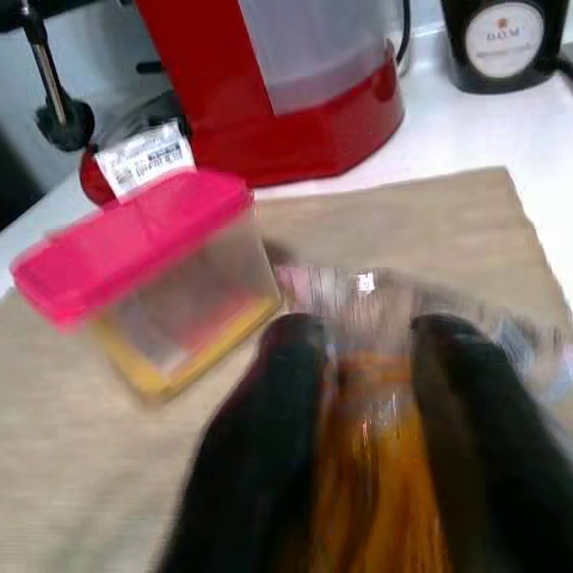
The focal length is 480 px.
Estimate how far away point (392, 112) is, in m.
0.37
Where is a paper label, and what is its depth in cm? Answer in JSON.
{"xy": [159, 152], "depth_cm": 33.1}
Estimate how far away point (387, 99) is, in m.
0.36
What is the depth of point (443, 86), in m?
0.43
